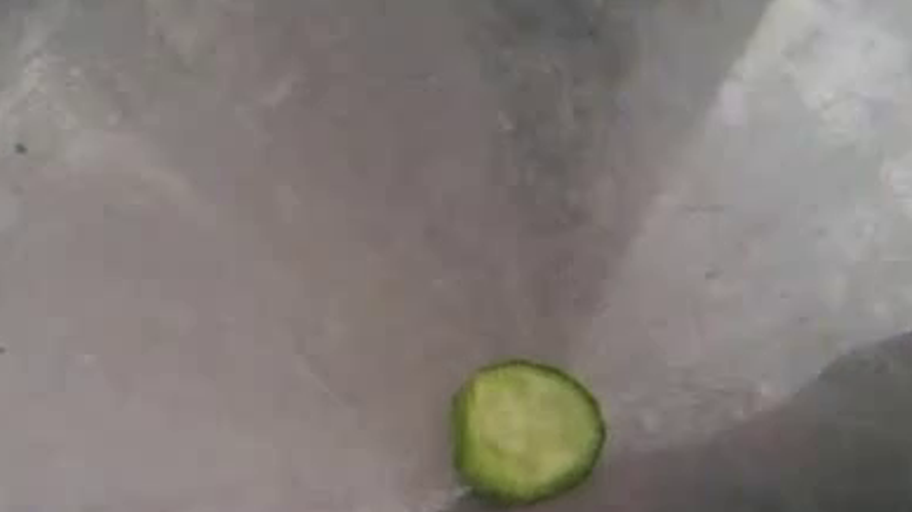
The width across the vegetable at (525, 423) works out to 2 centimetres.
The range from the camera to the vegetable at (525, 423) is 17 centimetres.
